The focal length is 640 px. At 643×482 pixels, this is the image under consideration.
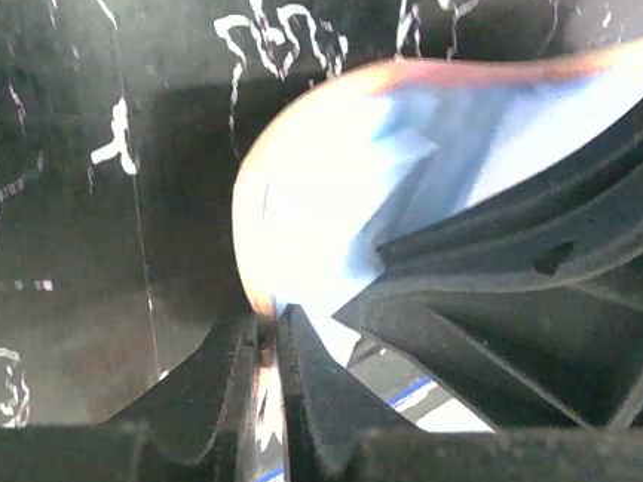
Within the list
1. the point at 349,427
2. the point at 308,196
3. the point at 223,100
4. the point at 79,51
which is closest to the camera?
the point at 349,427

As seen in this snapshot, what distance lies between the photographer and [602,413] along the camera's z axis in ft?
0.466

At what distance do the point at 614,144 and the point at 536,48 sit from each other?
5.3 centimetres

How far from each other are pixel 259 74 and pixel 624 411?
0.322 ft

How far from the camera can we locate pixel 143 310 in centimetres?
15.4

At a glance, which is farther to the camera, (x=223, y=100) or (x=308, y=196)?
(x=308, y=196)

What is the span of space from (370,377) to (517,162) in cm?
14.3

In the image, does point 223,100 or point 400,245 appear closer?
point 223,100

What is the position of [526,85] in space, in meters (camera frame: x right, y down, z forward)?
(0.052, -0.040, 0.168)

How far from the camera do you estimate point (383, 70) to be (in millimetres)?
141

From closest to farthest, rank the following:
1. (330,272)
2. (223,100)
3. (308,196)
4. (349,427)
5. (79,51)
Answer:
1. (349,427)
2. (79,51)
3. (223,100)
4. (308,196)
5. (330,272)

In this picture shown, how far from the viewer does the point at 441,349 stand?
171mm

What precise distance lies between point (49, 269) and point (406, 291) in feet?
0.284

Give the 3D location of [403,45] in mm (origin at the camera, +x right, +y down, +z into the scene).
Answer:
(18, -44, 144)

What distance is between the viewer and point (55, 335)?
141 millimetres

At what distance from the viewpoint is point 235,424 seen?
79 mm

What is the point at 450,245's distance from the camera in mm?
165

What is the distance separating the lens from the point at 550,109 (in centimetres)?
18.2

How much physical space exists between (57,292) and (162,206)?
29mm

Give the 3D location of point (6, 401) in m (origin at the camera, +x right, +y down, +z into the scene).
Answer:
(-0.074, 0.038, 0.146)

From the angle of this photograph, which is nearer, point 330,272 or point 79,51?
point 79,51

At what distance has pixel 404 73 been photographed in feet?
0.470

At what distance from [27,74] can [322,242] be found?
0.270 ft
